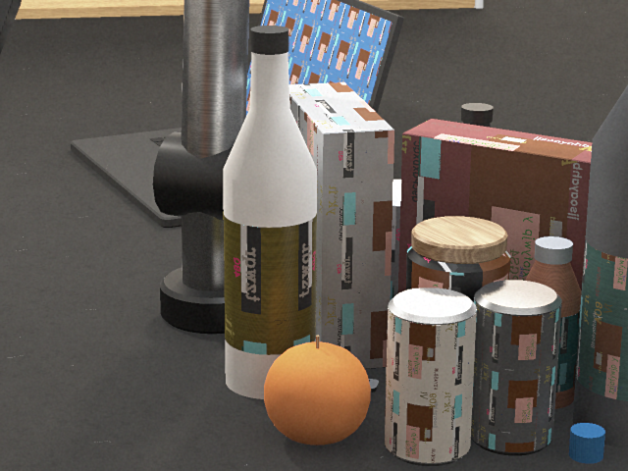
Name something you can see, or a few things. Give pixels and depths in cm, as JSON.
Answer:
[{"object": "cap", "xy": [587, 443], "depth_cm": 117.6}]

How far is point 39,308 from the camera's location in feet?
4.815

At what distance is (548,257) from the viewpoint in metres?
1.238

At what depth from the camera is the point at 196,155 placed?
4.530 ft

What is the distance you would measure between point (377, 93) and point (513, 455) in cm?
65.1

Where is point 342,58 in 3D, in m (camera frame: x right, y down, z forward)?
(0.034, -0.207, 1.825)

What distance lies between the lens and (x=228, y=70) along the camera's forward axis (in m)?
1.362

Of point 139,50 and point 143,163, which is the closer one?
point 143,163

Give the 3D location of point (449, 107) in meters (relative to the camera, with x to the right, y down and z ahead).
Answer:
(0.191, -0.180, 2.185)

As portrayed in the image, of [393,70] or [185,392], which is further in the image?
[393,70]

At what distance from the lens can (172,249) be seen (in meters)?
1.624

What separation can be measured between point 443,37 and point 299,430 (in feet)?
5.052

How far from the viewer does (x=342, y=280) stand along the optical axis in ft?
4.296

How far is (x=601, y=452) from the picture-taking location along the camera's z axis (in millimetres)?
1184

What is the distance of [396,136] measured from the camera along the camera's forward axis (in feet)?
6.691

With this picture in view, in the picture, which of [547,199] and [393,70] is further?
[393,70]

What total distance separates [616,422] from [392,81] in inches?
46.79

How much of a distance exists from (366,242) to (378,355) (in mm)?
105
